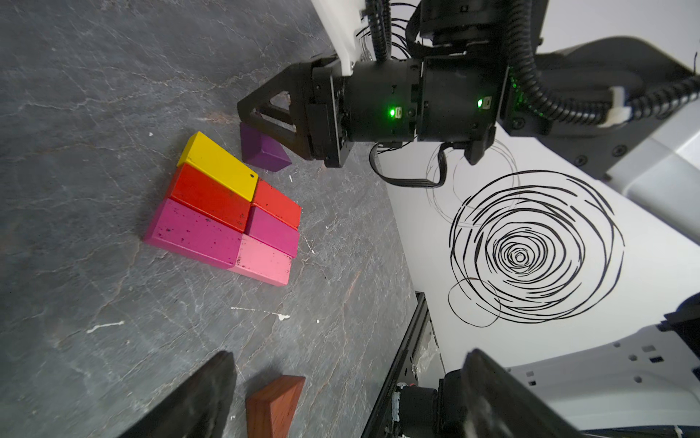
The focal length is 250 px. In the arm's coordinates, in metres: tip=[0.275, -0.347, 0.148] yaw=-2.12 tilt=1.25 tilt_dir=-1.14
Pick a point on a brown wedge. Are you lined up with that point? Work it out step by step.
Brown wedge: at (273, 403)
Going straight down, the gripper lands at: (167, 355)
Gap right in the image ≈ 0.071 m
Gap up in the image ≈ -0.033 m
Image right, in the arm's axes = (cos(yaw), sin(yaw)) = (cos(-2.12), sin(-2.12)) = (-0.522, -0.853)
Image up, in the arm's axes = (-sin(yaw), cos(yaw)) = (0.853, -0.522)
Move = gap right × image right + gap up × image up = 0.071 × (-0.522, -0.853) + (-0.033) × (0.853, -0.522) = (-0.065, -0.043) m
Goal = tip + move = (0.275, -0.347) + (-0.065, -0.043) = (0.210, -0.390) m
Length of the move = √((-0.065)² + (-0.043)²) = 0.078 m
Lined up (within 0.02 m)? 0.078 ≥ 0.02, so no
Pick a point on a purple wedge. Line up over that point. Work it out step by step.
Purple wedge: at (261, 149)
Going straight down, the gripper lands at: (167, 355)
Gap right in the image ≈ 0.022 m
Gap up in the image ≈ 0.161 m
Image right, in the arm's axes = (cos(yaw), sin(yaw)) = (cos(-2.12), sin(-2.12)) = (-0.522, -0.853)
Image up, in the arm's axes = (-sin(yaw), cos(yaw)) = (0.853, -0.522)
Move = gap right × image right + gap up × image up = 0.022 × (-0.522, -0.853) + 0.161 × (0.853, -0.522) = (0.126, -0.103) m
Goal = tip + move = (0.275, -0.347) + (0.126, -0.103) = (0.401, -0.450) m
Length of the move = √(0.126² + (-0.103)²) = 0.163 m
Lined up before moving (within 0.02 m)? 0.163 ≥ 0.02, so no
